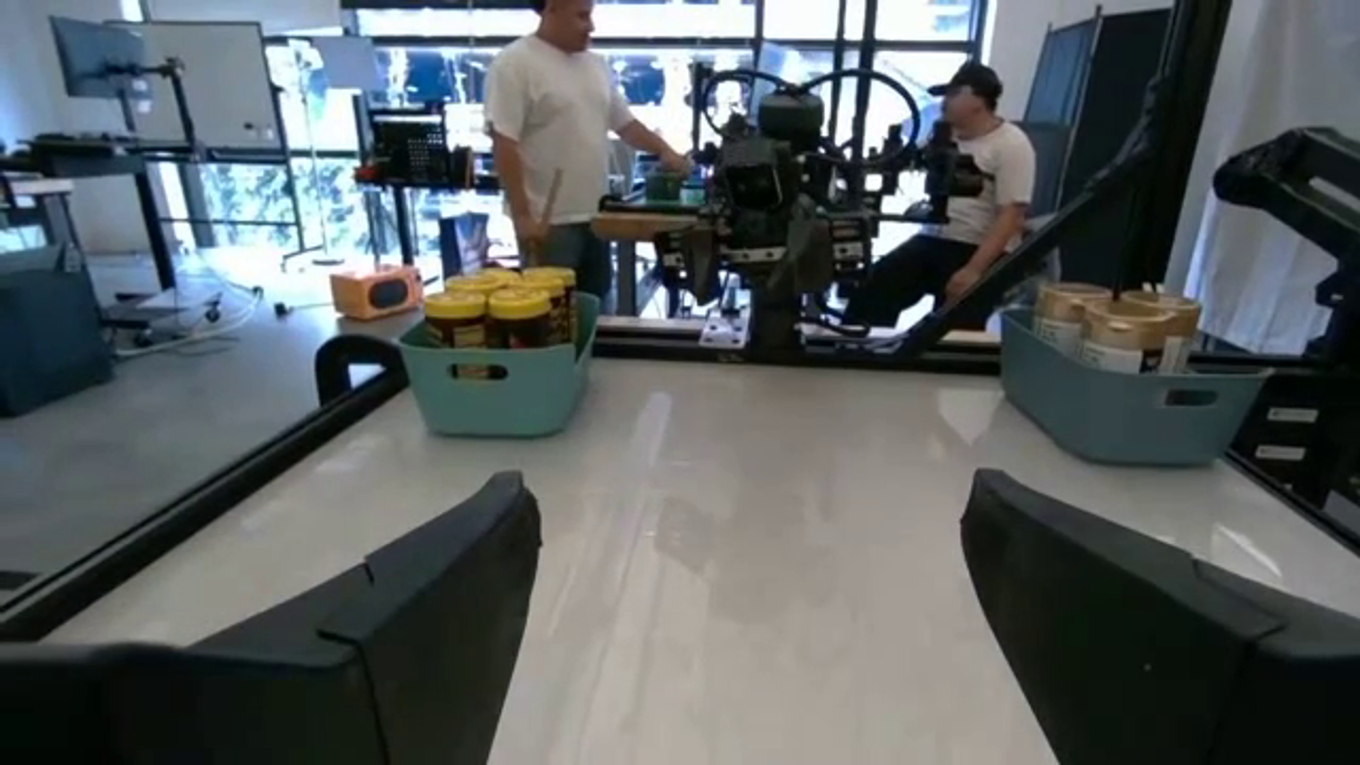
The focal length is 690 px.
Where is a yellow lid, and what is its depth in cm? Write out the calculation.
Location: (517, 304)
Opposite edges: (489, 303), (549, 303)
Size in pixels = 549 − 489 = 60 px
True size ≈ 4.7 cm
Depth = focal length × true size / size in pixels = 690 × 4.7 / 60 = 54.0 cm
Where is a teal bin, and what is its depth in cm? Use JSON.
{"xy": [1159, 421], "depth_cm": 49.3}
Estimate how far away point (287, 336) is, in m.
2.97
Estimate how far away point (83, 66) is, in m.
2.54
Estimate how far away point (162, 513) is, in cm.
39.2
